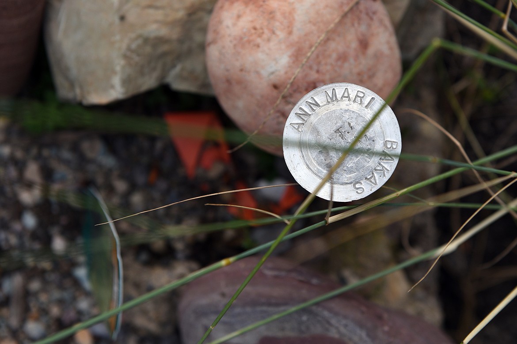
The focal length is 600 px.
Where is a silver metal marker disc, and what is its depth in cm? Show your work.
Position in the image: (335, 135)
Opposite edges: (295, 106), (388, 177)
Size in the image = √((388 - 295)² + (177 - 106)²) = 117 px
Physical size ≈ 4.8 cm
Distance = focal length · physical size / size in the image = 600 · 4.8 / 117 = 24.6 cm
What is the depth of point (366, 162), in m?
0.24
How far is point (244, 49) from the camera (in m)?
0.27
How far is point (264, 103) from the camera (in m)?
0.28
